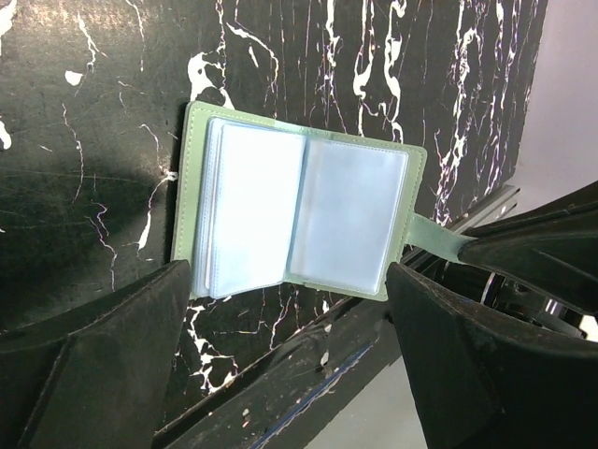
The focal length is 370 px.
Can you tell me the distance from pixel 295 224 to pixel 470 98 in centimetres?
29.8

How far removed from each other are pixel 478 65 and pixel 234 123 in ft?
1.111

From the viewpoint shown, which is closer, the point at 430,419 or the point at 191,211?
the point at 430,419

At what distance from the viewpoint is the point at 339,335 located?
34.5 cm

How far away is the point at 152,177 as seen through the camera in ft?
0.571

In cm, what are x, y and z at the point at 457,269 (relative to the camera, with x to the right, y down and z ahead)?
(20.1, 5.1, 44.4)

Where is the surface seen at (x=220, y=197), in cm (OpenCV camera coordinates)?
(-3.7, -1.5, 18.9)

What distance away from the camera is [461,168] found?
17.30 inches

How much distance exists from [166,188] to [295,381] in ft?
0.696

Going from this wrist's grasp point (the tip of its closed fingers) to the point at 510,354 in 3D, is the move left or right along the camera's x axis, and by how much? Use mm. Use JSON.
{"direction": "right", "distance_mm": 42}

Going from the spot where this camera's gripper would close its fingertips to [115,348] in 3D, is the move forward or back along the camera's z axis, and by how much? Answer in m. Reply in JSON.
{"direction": "back", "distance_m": 0.063}

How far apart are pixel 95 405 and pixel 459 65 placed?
41.1cm

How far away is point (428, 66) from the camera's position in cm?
32.6

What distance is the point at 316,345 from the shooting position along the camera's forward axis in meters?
0.321

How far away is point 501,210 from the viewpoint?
1.999 ft

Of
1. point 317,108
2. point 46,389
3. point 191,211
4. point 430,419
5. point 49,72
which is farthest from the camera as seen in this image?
point 317,108

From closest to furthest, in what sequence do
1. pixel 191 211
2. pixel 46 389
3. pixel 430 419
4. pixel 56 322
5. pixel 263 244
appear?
pixel 46 389 < pixel 56 322 < pixel 430 419 < pixel 191 211 < pixel 263 244

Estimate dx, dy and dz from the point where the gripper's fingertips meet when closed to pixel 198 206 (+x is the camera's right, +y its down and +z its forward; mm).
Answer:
(-47, -29, 40)

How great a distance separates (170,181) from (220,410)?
17.0cm

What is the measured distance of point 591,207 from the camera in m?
0.186

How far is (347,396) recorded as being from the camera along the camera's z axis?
1.251 feet

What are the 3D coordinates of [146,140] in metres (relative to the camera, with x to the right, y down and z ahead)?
(-0.067, -0.040, 0.167)

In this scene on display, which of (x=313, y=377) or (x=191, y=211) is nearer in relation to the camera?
(x=191, y=211)

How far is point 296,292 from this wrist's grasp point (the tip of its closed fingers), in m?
0.131

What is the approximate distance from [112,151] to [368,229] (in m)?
0.148

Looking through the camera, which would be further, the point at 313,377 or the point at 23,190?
the point at 313,377

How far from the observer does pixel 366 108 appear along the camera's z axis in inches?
10.92
